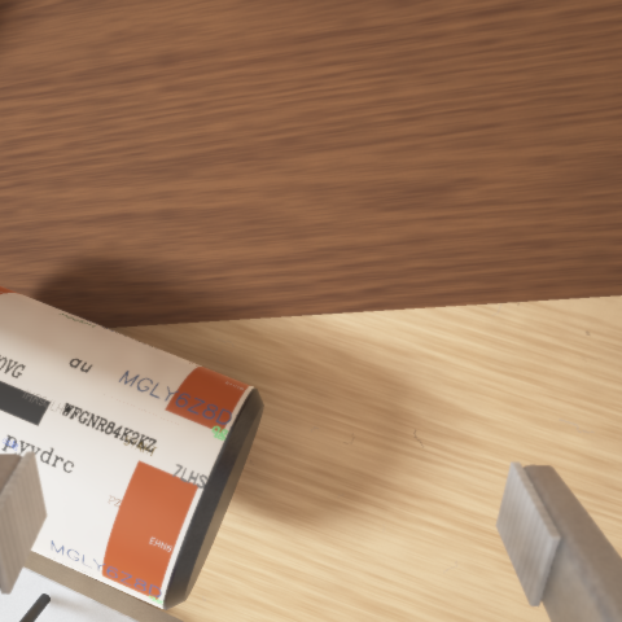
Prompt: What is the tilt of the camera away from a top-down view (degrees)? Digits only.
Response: 15

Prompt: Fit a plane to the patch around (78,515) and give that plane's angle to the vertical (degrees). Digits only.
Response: 88

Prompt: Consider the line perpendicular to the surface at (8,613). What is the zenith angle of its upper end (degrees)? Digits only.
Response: 0

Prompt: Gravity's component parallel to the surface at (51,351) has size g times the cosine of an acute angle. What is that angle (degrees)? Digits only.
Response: 24

